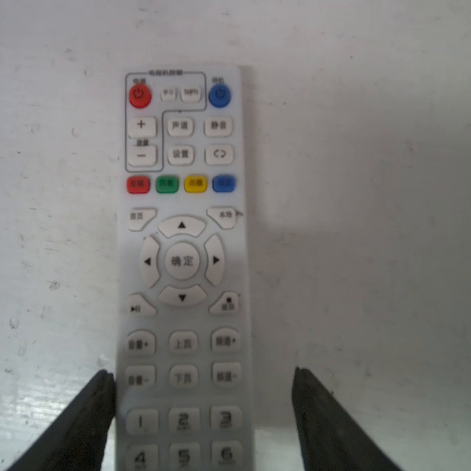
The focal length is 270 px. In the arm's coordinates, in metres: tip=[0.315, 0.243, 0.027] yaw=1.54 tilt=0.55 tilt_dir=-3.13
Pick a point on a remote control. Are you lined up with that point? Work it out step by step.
Remote control: at (182, 261)
Going straight down, the gripper lands at: (202, 382)
Gap right in the image ≈ -0.006 m
Gap up in the image ≈ 0.041 m
Image right, in the arm's axes = (cos(yaw), sin(yaw)) = (cos(1.54), sin(1.54)) = (0.031, 1.000)
Image up, in the arm's axes = (-sin(yaw), cos(yaw)) = (-1.000, 0.031)
Move = gap right * image right + gap up * image up = -0.006 * (0.031, 1.000) + 0.041 * (-1.000, 0.031) = (-0.041, -0.005) m
Goal = tip + move = (0.315, 0.243) + (-0.041, -0.005) = (0.274, 0.238) m
Distance to move = sqrt((-0.041)^2 + (-0.005)^2) = 0.041 m
Lined up (within 0.02 m)? 0.041 >= 0.02, so no
